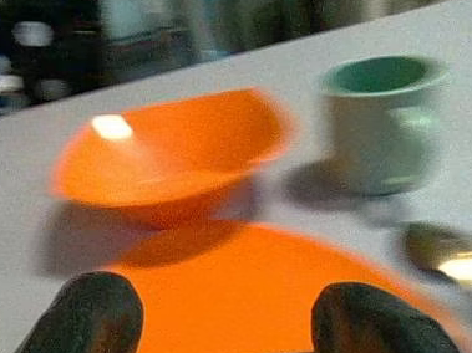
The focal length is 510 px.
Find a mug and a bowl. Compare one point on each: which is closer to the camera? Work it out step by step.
Mug: at (381, 97), depth ≈ 32.9 cm
Bowl: at (162, 163), depth ≈ 46.5 cm
Depths: 32.9 < 46.5
Answer: mug
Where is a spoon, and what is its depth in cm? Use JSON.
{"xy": [445, 250], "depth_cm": 30.9}
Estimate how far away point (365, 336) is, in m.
0.082
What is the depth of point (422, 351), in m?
0.070
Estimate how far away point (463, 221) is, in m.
0.328
